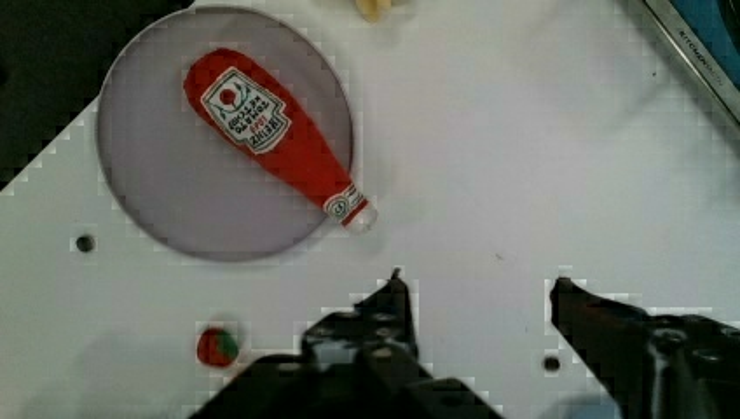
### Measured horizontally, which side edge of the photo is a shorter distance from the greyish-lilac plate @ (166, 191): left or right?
left

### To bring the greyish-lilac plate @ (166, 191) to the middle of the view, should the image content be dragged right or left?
right

